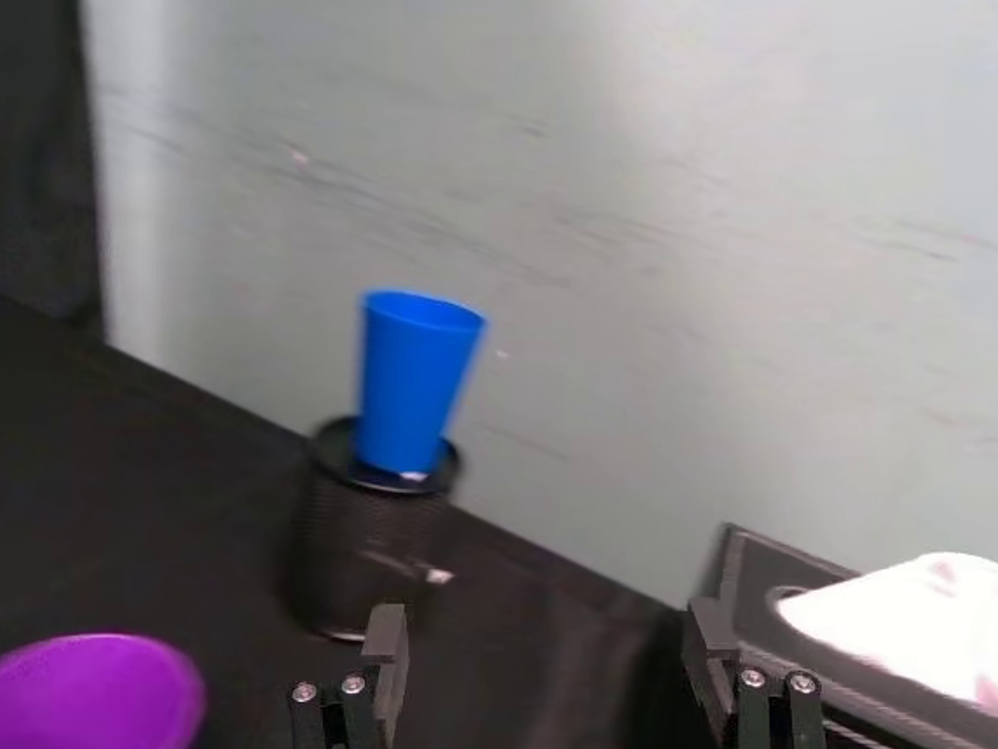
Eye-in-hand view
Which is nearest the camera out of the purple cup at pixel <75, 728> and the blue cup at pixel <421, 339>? the purple cup
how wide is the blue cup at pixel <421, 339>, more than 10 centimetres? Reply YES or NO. NO
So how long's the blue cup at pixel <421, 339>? 9.5 centimetres
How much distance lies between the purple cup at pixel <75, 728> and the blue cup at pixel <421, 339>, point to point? 19.8 centimetres
